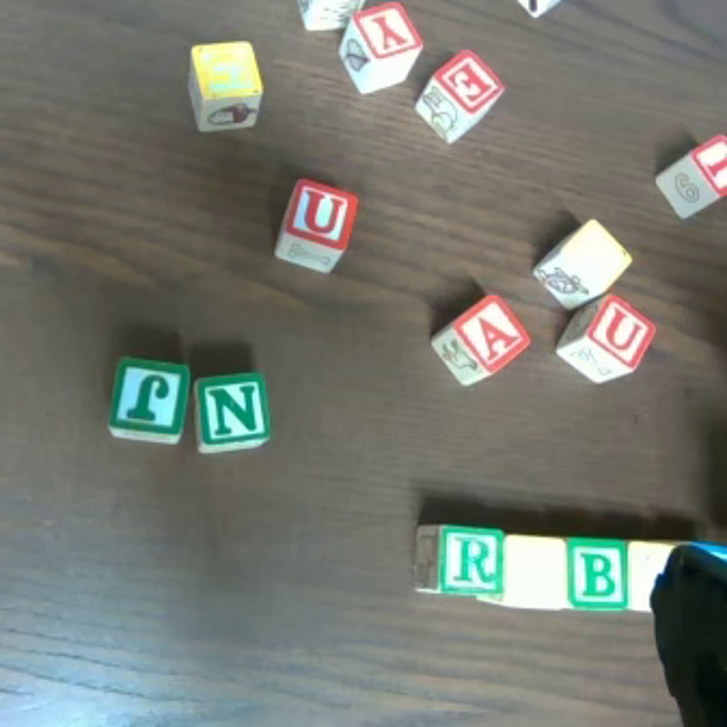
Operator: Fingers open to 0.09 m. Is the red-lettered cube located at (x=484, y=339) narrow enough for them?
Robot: yep
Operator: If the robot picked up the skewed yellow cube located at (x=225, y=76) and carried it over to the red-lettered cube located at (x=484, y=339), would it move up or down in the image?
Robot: down
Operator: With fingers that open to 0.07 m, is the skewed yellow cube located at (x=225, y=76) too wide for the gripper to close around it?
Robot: nope
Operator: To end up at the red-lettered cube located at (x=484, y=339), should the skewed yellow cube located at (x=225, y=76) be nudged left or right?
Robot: right
